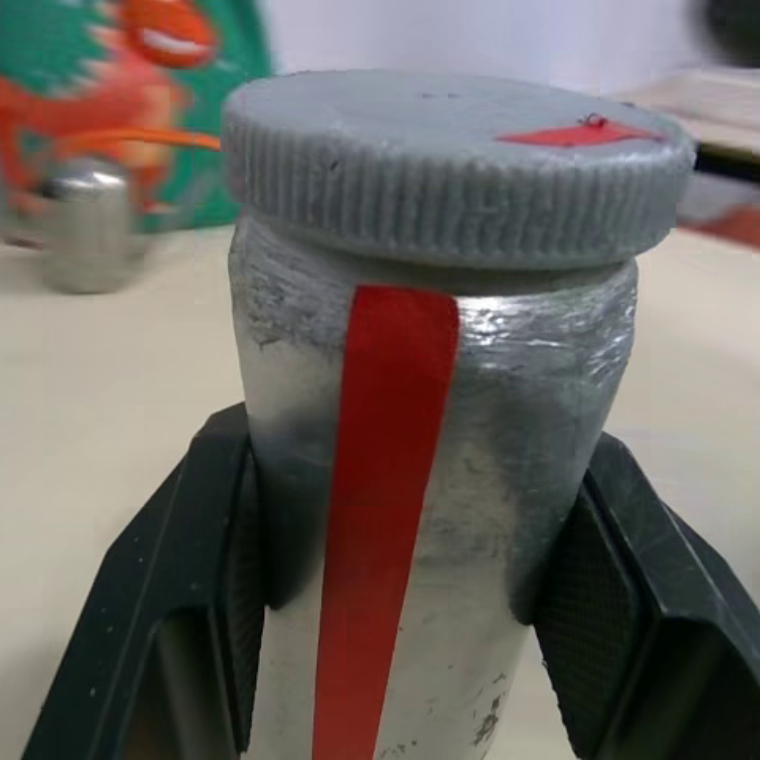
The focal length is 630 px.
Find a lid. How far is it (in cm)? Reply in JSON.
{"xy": [390, 165], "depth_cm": 5.2}
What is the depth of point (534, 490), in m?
0.064
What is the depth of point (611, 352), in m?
0.063
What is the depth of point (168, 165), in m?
0.456
